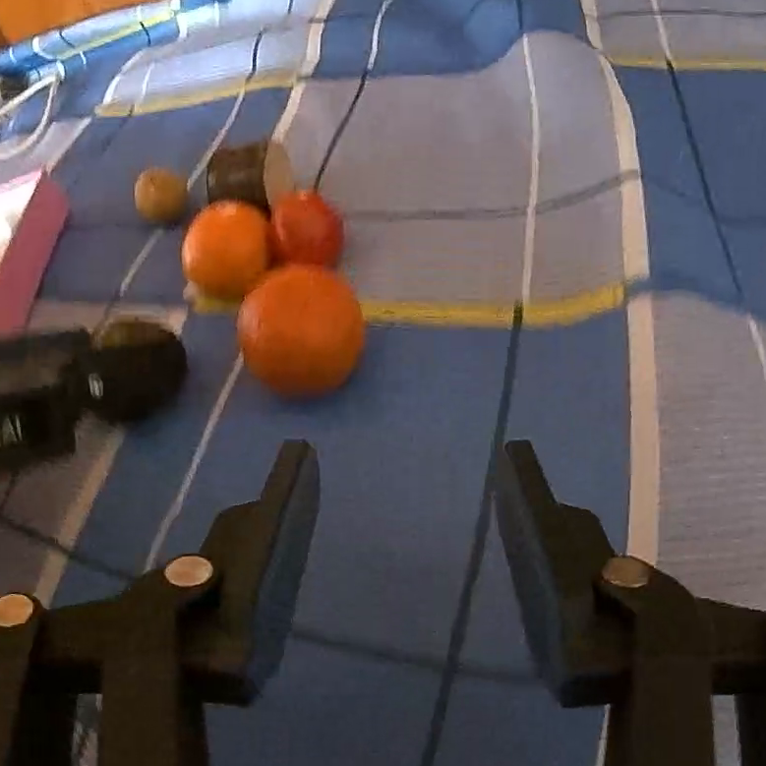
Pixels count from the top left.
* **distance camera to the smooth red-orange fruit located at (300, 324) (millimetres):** 172
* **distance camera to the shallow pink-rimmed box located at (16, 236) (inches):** 9.8
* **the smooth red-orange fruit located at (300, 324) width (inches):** 1.5
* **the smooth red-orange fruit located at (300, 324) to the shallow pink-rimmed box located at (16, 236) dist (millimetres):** 179
